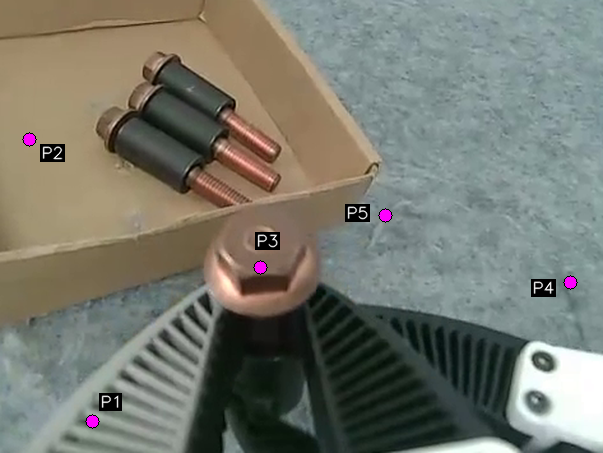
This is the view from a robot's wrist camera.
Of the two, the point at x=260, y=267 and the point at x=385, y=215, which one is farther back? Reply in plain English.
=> That would be the point at x=385, y=215.
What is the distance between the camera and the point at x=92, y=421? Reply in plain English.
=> I'd estimate 8.8 cm.
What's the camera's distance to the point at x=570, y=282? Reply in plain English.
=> The point at x=570, y=282 sits about 32.1 cm away.
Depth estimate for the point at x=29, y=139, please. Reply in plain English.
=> Its depth is about 27.1 cm.
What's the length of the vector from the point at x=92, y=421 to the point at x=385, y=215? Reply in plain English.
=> roughly 24.5 cm
